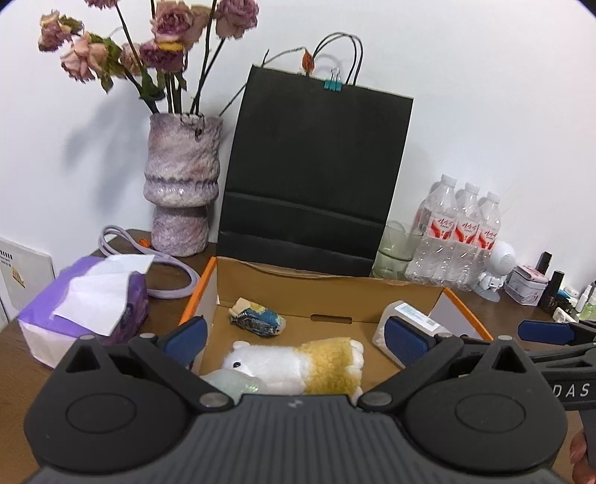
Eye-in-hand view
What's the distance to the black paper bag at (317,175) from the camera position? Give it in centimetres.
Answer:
39.8 centimetres.
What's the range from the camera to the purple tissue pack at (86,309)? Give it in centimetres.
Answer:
18.6 centimetres.
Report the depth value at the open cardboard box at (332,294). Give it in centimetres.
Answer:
35.2 centimetres.
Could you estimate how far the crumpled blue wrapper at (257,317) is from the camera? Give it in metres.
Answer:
0.310 metres.
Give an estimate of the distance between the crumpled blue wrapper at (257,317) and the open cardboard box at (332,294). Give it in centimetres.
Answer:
10.1 centimetres.
